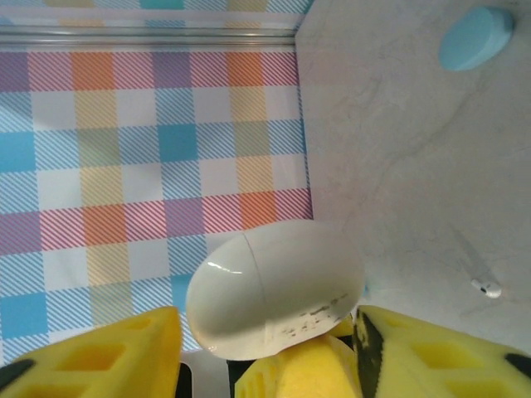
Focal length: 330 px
Input: For a narrow frame that holds only half the photo, right or left, which half should go in so the pale blue oval case at [475, 37] is included?
Output: right
Input: Suppose you stand behind the camera facing the same way. Which shoulder, right or left, is the tiny white earbud at [489, 288] farther from?
Output: left
Input: To keep the tiny white earbud at [489, 288] in view, which half of the photo should you cover, the right or left?
Output: left
